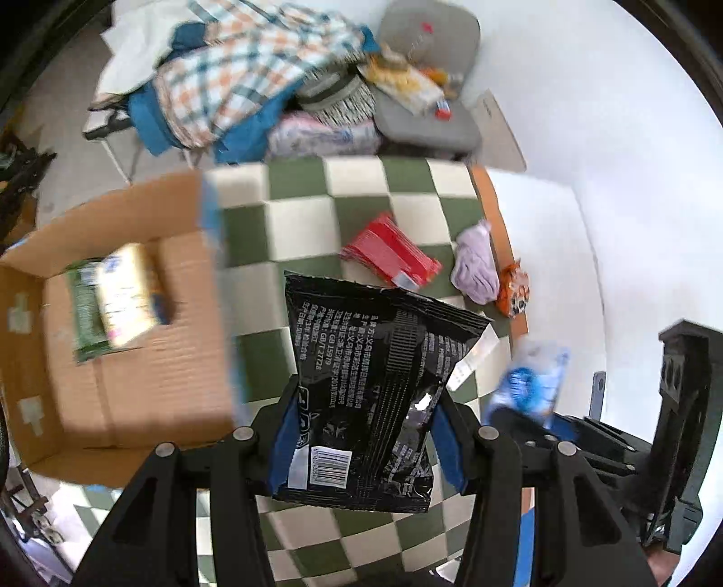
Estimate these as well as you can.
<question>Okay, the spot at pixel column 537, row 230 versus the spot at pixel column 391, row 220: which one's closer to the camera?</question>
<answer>the spot at pixel column 391, row 220</answer>
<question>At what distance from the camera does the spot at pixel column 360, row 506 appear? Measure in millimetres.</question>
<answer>100 mm</answer>
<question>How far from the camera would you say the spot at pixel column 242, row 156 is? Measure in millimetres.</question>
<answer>713 mm</answer>
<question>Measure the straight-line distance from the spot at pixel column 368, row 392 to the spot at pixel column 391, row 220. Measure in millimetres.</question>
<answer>289 mm</answer>
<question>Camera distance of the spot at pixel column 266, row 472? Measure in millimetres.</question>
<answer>61 mm</answer>
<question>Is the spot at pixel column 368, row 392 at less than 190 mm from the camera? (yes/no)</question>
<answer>yes</answer>
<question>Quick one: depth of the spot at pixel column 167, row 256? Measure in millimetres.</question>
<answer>250 mm</answer>
